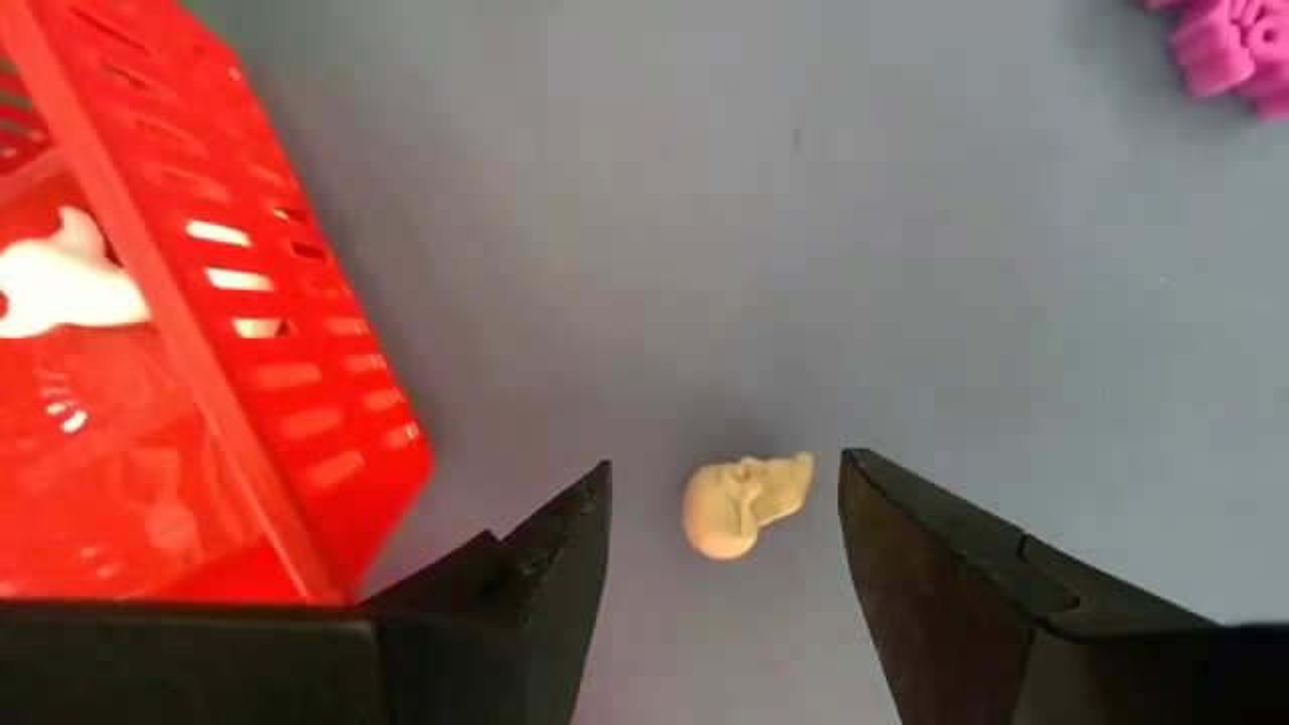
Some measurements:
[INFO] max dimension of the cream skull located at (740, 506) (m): 0.022
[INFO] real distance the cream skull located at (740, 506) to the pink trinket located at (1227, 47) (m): 0.099
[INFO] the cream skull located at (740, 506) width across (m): 0.014
